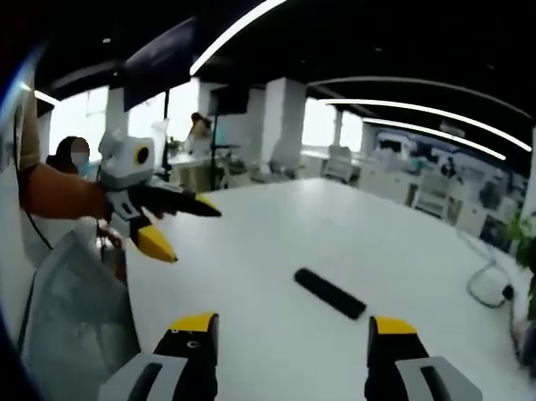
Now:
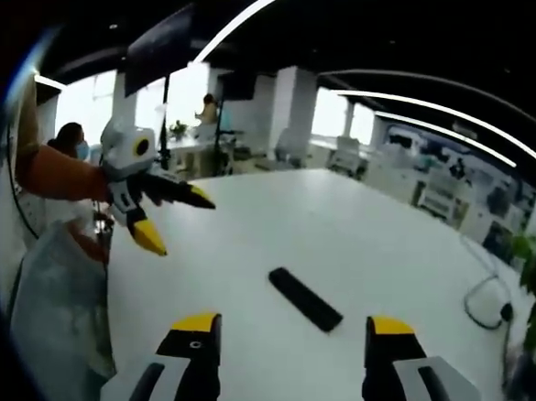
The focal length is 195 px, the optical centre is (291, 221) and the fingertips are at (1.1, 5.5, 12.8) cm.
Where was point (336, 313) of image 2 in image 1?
[360, 303]
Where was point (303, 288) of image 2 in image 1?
[327, 285]
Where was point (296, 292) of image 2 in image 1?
[321, 288]
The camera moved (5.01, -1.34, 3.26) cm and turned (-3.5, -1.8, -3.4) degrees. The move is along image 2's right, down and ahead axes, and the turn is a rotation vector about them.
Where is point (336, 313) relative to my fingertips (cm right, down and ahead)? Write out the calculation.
Match in image 1: (360, 303)
Lens distortion: too large to triangulate
Depth by eye ≈ 27.4 cm
Right of the camera ≈ 7.0 cm
Down from the camera ≈ 14.4 cm
From the fingertips = (right, down, depth) - fingertips = (7.0, 14.4, 27.4) - (1.1, 5.5, 12.8) = (5.9, 8.9, 14.6) cm
Would the fingertips close on that exact spot? no
